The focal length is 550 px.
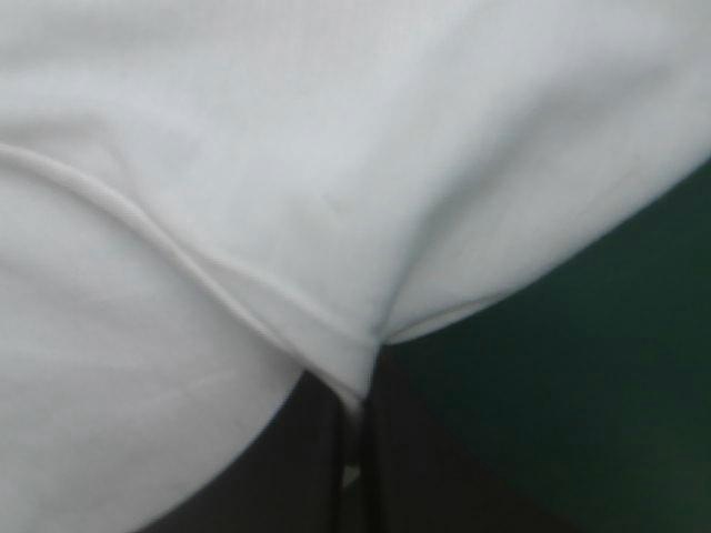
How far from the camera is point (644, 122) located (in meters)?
0.118

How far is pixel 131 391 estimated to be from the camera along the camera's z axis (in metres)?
0.117

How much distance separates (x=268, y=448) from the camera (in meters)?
0.077

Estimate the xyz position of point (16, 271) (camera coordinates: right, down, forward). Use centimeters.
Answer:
(-6.9, 0.7, 11.4)

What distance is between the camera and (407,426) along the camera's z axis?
0.273 feet

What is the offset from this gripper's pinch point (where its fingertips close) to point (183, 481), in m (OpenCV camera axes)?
(-0.038, 0.021, 0.001)

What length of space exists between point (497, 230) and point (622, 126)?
1.37 inches

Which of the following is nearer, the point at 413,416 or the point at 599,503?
the point at 413,416

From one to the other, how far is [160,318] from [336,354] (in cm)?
3.8

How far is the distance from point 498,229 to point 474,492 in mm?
64

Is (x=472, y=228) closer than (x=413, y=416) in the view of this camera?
No

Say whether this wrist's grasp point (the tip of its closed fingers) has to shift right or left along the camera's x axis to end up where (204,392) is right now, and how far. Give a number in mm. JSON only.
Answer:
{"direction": "left", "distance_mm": 33}

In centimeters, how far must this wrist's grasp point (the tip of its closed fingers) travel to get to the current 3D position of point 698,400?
7.5

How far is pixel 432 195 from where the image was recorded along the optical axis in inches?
4.49

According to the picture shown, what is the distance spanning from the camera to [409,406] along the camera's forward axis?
0.089 metres

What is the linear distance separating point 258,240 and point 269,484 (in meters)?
0.056

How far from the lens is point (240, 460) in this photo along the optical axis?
0.074 meters

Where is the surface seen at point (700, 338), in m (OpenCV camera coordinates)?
(0.075, 0.021, 0.120)

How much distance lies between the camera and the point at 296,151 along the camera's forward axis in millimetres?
114

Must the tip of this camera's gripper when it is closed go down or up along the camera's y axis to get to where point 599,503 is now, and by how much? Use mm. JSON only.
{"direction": "down", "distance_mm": 29}

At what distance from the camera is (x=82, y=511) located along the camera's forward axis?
0.122 meters

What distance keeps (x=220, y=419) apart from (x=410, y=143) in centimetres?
7.1

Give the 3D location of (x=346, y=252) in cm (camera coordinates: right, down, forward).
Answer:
(-0.1, 0.3, 11.4)

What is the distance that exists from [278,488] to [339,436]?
25mm
